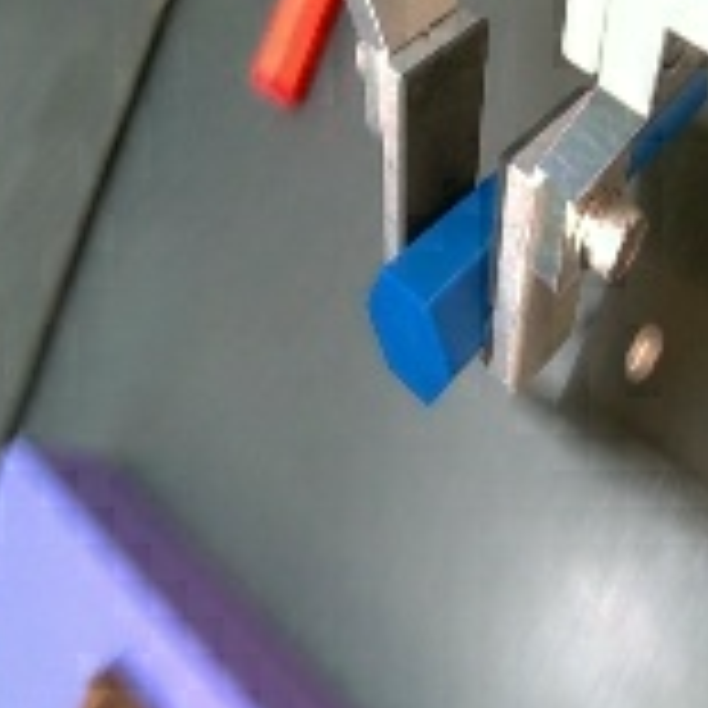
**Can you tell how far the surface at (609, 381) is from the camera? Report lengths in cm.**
In this image, the depth of the surface at (609, 381) is roughly 25.0 cm.

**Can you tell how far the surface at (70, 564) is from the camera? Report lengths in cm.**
In this image, the depth of the surface at (70, 564) is roughly 30.6 cm.

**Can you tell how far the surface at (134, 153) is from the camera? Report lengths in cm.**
In this image, the depth of the surface at (134, 153) is roughly 40.8 cm.

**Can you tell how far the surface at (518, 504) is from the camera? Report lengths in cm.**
In this image, the depth of the surface at (518, 504) is roughly 26.7 cm.

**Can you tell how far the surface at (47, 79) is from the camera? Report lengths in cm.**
In this image, the depth of the surface at (47, 79) is roughly 39.8 cm.

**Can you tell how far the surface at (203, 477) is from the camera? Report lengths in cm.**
In this image, the depth of the surface at (203, 477) is roughly 34.9 cm.

